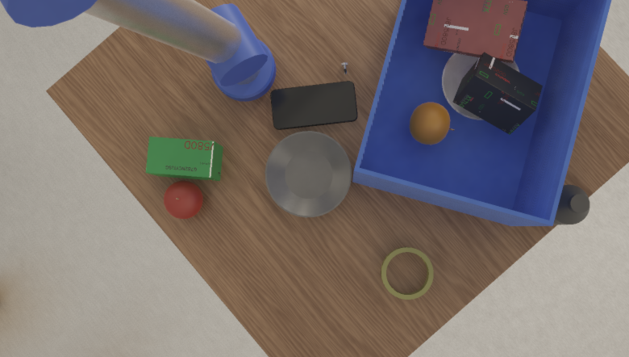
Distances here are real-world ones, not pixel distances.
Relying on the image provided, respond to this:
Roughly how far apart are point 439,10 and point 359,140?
26.7cm

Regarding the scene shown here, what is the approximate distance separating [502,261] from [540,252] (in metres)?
1.001

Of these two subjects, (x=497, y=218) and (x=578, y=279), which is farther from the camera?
(x=578, y=279)

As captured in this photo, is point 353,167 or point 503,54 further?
point 353,167

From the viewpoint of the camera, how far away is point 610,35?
80.02 inches

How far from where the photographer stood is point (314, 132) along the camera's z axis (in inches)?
43.12

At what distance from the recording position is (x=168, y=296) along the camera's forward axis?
6.701 ft

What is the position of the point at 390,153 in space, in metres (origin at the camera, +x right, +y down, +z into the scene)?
(0.141, -0.047, 1.104)

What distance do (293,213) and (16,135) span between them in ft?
4.804

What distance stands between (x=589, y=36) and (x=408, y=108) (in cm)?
32.6

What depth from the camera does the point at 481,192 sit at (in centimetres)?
108.9

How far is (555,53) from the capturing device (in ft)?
3.582

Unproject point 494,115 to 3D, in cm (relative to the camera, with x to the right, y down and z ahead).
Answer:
(30.9, -10.9, 102.3)

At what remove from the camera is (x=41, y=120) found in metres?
2.117

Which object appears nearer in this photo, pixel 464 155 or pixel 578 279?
pixel 464 155

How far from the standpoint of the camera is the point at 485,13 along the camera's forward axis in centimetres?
101.0

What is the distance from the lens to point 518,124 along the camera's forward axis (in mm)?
1018
